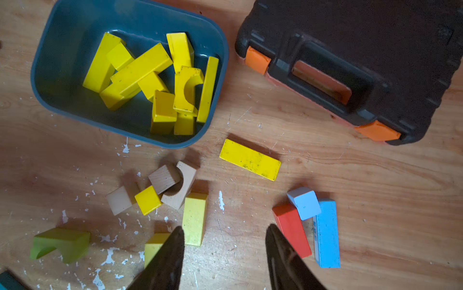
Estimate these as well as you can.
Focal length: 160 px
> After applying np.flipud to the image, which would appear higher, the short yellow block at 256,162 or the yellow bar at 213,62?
the short yellow block
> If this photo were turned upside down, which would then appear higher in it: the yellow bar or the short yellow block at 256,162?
the short yellow block
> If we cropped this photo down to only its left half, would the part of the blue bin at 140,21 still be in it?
yes
